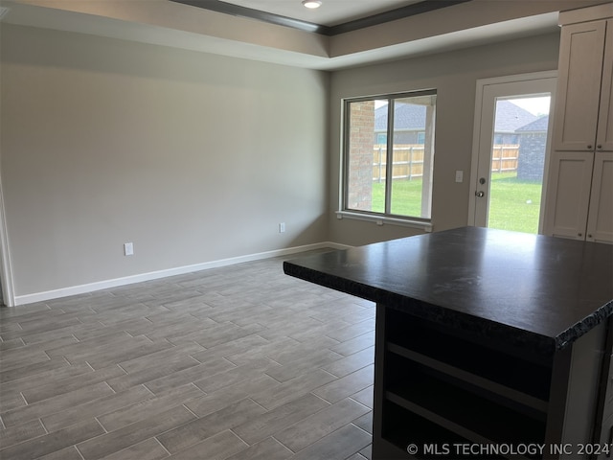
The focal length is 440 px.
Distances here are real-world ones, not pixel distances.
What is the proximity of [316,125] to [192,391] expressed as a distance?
14.0 ft

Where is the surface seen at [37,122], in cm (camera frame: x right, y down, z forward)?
(-236, -95, 388)

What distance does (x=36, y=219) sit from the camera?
157 inches

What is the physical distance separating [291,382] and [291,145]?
146 inches

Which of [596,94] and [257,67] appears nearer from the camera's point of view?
[596,94]

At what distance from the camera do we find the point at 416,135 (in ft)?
17.3

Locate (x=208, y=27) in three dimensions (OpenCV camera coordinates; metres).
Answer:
(-0.89, -1.84, 4.01)

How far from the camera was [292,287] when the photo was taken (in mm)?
4527

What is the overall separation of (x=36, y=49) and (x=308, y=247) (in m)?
3.83

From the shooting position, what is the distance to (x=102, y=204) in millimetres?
4328

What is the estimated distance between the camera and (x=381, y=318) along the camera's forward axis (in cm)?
157

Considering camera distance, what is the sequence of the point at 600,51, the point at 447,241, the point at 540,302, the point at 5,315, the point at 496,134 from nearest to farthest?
the point at 540,302 < the point at 447,241 < the point at 600,51 < the point at 5,315 < the point at 496,134

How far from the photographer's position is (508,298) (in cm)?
125

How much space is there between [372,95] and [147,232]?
3.15 metres

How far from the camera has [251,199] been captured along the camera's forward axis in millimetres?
5488

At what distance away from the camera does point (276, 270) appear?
16.9ft

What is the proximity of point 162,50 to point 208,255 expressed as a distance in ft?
7.43

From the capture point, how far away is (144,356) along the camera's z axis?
3.00 metres

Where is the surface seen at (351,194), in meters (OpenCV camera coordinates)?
(0.63, -0.50, 6.16)

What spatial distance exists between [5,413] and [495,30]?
4485mm

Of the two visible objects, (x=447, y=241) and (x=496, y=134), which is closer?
(x=447, y=241)

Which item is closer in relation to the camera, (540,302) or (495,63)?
(540,302)

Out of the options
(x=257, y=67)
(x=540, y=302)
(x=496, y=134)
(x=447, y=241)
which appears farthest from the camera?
(x=257, y=67)
